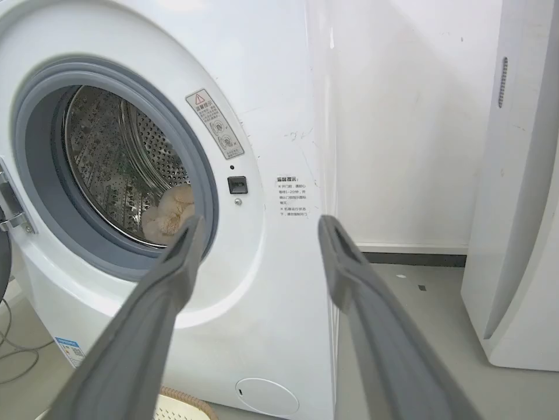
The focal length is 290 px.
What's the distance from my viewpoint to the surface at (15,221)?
0.440 metres
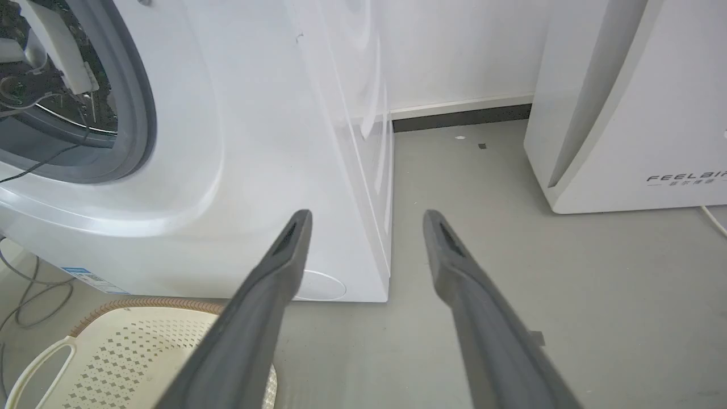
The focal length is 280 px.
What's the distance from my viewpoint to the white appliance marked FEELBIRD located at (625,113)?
0.341 metres
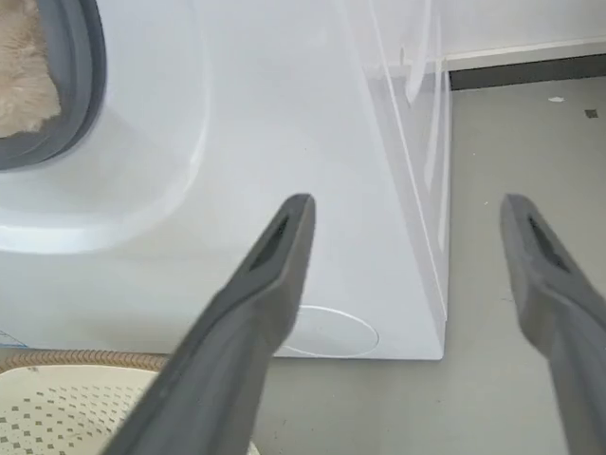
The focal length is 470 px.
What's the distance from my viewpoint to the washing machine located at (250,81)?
0.252 metres
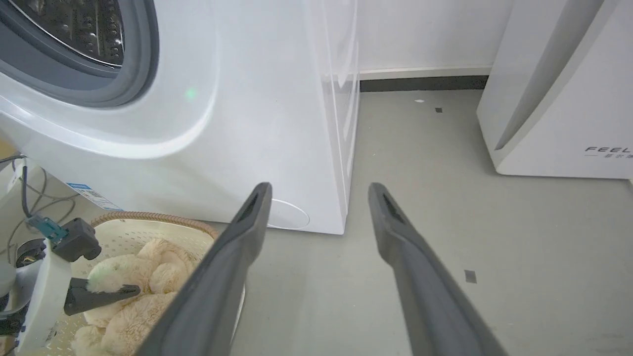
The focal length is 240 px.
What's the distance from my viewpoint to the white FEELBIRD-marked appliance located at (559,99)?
0.342 metres
